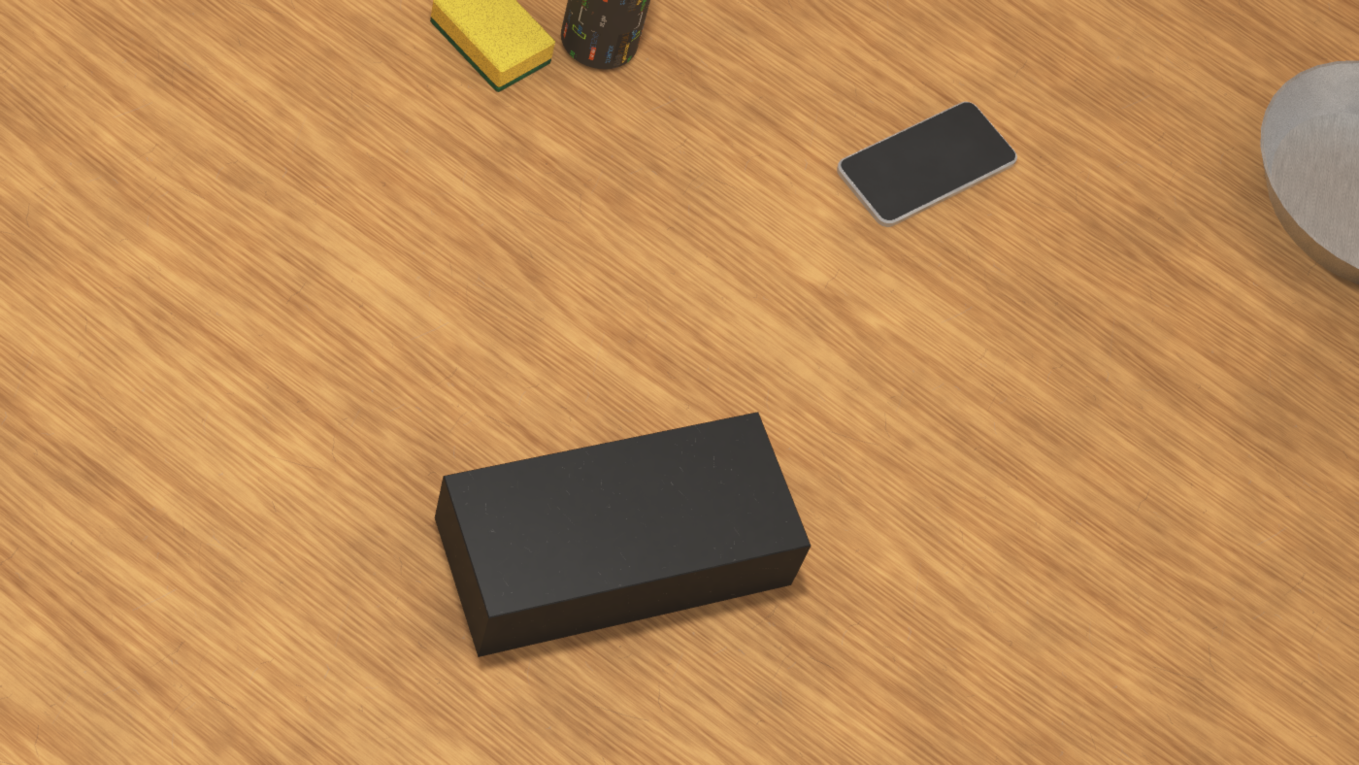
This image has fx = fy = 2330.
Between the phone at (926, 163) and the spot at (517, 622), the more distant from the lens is the phone at (926, 163).
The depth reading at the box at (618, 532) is 5.4 ft.
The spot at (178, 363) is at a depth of 5.7 ft.
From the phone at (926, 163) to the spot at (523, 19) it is 1.2 ft.
